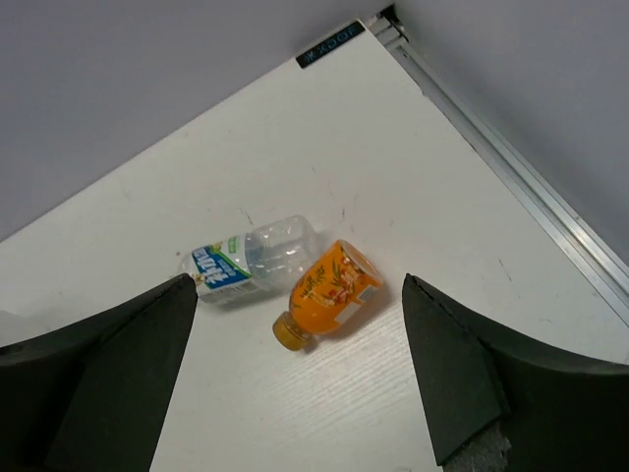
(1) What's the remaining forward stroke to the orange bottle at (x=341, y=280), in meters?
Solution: 0.117 m
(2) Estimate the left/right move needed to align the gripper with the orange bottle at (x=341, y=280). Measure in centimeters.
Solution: right 3.0 cm
